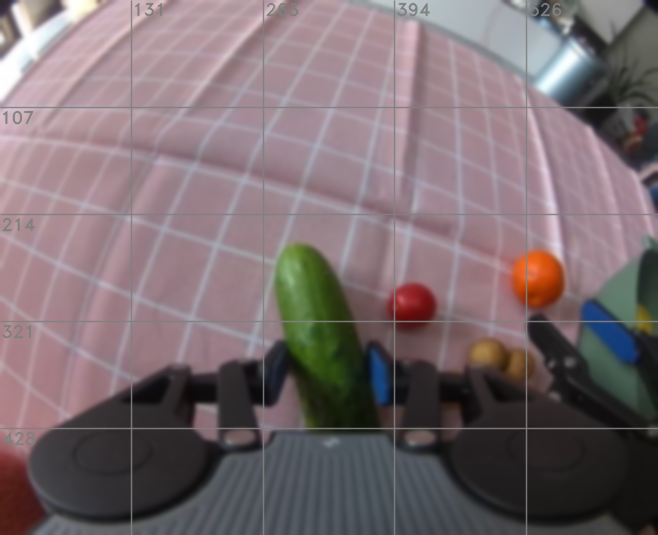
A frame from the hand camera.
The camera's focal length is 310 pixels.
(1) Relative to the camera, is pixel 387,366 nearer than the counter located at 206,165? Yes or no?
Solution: Yes.
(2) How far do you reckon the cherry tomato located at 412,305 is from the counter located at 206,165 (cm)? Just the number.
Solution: 15.9
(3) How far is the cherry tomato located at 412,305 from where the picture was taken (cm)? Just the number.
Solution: 16.4
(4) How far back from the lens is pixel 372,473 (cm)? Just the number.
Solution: 5.0
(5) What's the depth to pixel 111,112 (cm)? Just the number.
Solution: 18.5
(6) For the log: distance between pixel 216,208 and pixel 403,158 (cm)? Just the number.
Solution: 13.9
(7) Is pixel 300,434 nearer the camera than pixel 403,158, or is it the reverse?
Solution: pixel 300,434
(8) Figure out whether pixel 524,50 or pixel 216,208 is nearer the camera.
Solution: pixel 216,208
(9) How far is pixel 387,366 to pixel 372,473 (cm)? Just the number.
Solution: 5.8
